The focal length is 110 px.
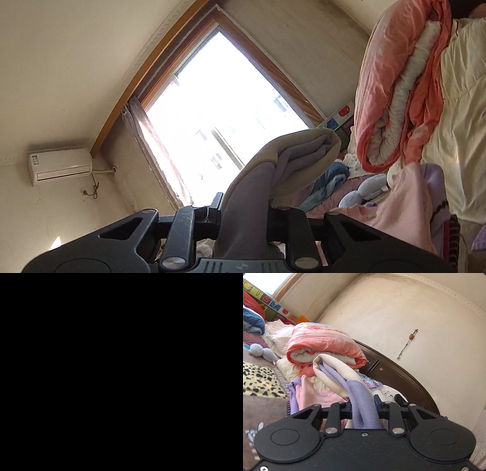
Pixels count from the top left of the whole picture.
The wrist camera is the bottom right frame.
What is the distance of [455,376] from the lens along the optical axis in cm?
87.0

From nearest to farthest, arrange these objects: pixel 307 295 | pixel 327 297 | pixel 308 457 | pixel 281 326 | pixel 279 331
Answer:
pixel 308 457
pixel 279 331
pixel 281 326
pixel 307 295
pixel 327 297

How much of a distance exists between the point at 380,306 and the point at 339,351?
91.8 cm

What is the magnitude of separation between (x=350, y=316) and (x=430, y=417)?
150.7cm

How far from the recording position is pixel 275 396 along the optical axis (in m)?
0.415

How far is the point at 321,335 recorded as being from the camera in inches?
27.72

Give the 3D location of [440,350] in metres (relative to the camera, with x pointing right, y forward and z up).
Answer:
(0.767, 0.962, 0.210)

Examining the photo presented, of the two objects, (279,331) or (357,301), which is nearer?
(279,331)

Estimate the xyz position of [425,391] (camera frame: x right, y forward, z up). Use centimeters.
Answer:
(53.4, 89.3, -18.3)

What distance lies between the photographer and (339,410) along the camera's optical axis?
0.087m

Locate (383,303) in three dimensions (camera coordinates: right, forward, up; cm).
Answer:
(23.6, 125.5, 86.3)

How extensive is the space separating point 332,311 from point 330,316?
3.42 inches

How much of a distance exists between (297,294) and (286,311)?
10.75 inches

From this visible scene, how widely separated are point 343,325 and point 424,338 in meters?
0.986

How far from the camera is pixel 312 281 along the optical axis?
1047 mm

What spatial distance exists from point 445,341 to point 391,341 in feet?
2.019

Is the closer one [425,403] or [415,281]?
[425,403]

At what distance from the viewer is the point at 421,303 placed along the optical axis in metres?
1.104

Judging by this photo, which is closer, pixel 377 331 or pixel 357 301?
pixel 377 331

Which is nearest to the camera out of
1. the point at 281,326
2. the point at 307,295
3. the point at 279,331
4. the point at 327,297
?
the point at 279,331

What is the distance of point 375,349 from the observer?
3.830 feet

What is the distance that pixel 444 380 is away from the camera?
902mm

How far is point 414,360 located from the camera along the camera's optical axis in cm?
103.1
